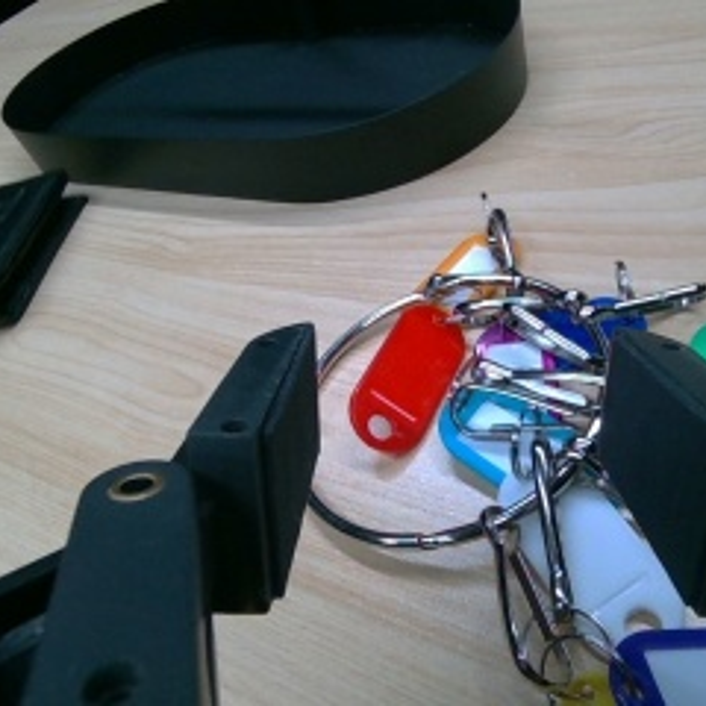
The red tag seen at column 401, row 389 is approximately 2.1 cm in width.
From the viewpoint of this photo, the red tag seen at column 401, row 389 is 17.0 cm away.
